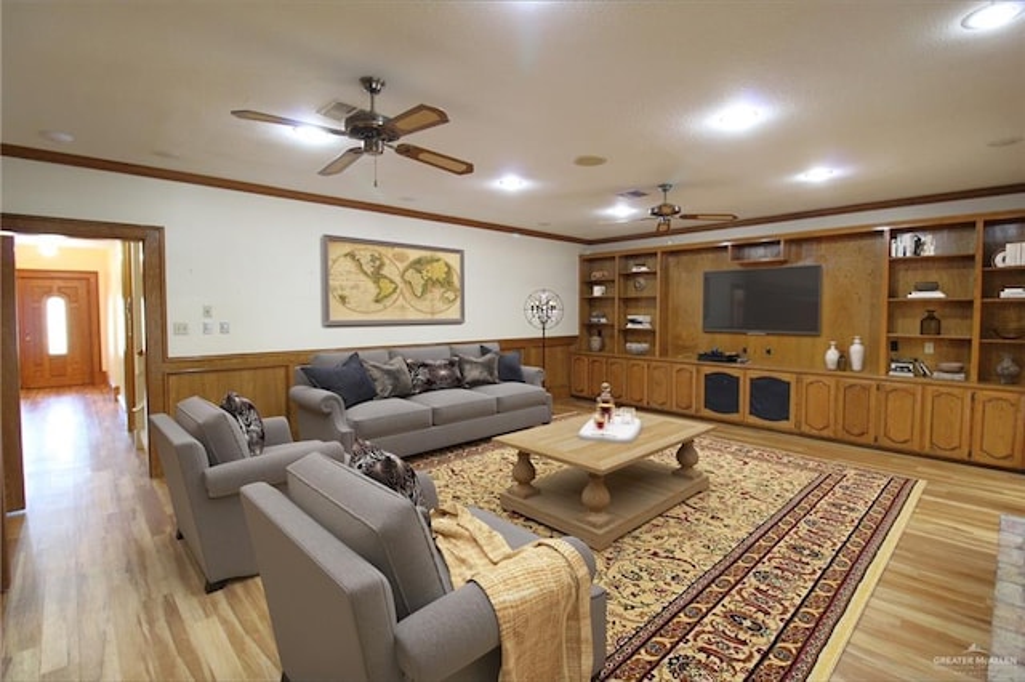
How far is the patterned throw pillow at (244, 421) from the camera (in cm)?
292.4
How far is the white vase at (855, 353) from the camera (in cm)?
524.2
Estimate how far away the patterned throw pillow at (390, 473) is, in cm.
181.7
